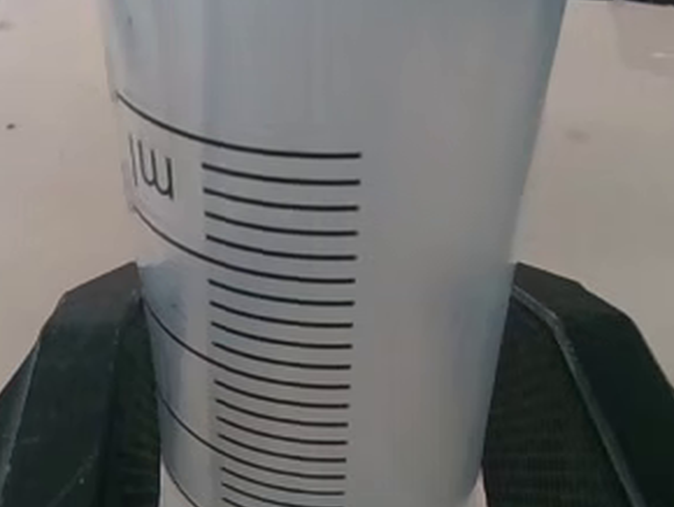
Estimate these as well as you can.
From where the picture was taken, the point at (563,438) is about 7.3 cm away.
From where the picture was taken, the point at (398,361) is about 7.2 cm away.
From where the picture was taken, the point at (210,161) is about 6.4 cm away.
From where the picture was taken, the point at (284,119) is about 6.1 cm away.
